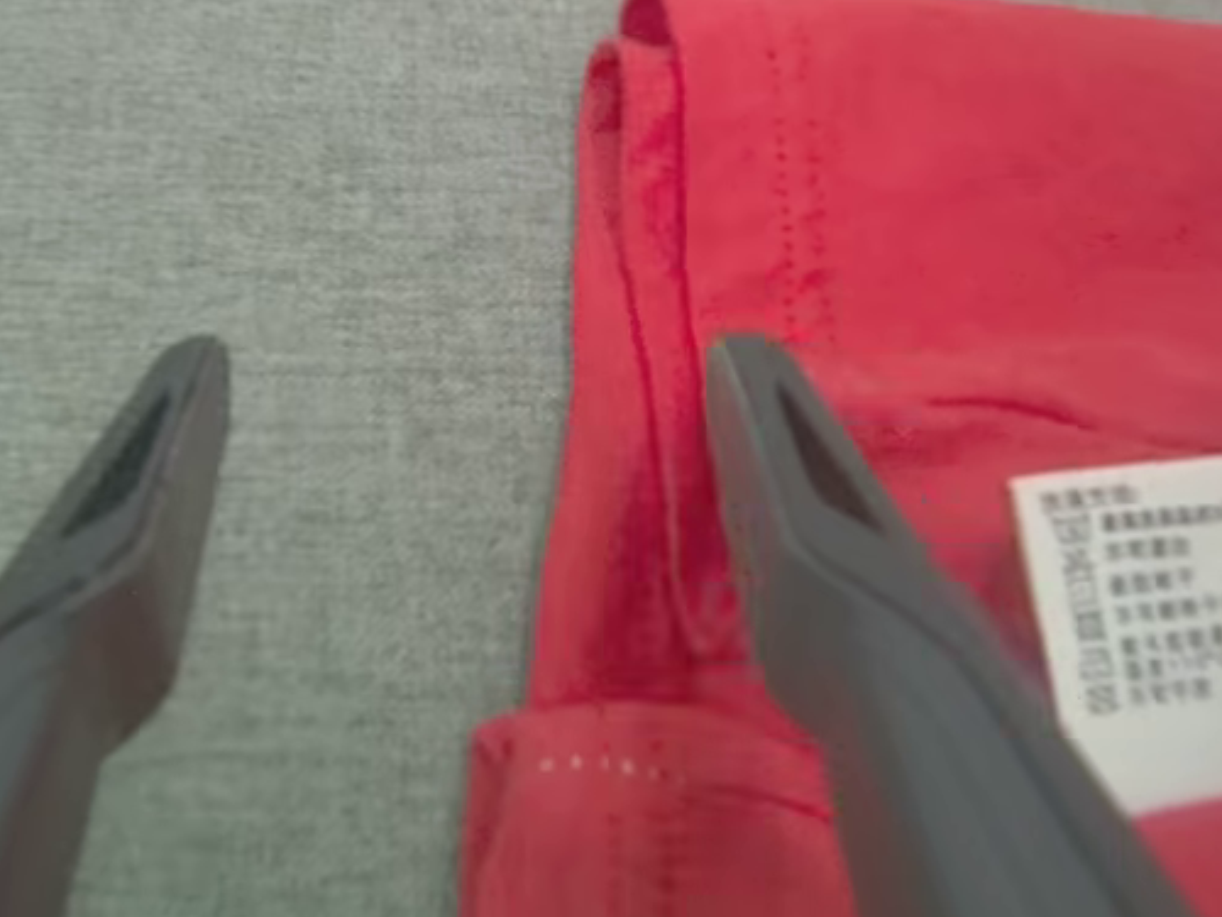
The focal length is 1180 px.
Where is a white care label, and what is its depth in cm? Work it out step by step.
Position in the image: (1164, 578)
Edges: (1145, 464), (1184, 802)
Size in pixels = sqrt((1184 - 1145)^2 + (802 - 464)^2) = 340 px
Real size: about 3.2 cm
Depth = focal length * real size / size in pixels = 1180 * 3.2 / 340 = 11.1 cm
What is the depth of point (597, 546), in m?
0.124
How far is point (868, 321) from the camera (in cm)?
14.7
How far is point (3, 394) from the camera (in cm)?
13.4
